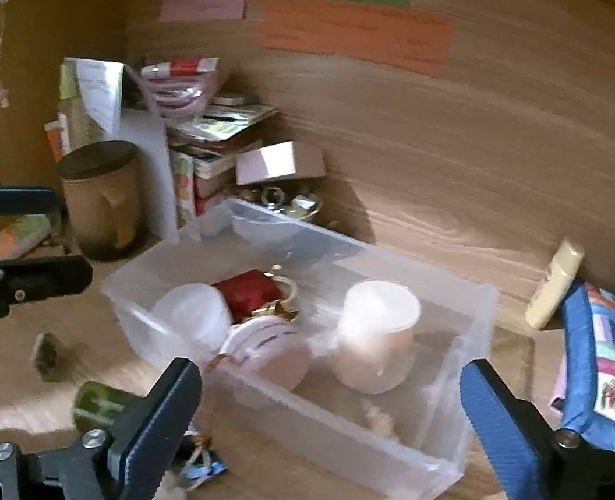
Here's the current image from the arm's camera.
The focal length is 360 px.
Of the spot at pixel column 208, row 449 and the spot at pixel column 557, row 377, which one is farther from the camera? Answer in a sentence.
=> The spot at pixel column 557, row 377 is further away.
How much distance separates the camera from the spot at pixel column 372, row 496, in meters? Answer in a sentence.
=> Its depth is about 0.191 m.
Now determine: the spot at pixel column 46, row 264 or the spot at pixel column 342, row 114, which is farther from the camera? Tell me briefly.
=> The spot at pixel column 342, row 114, I'd say.
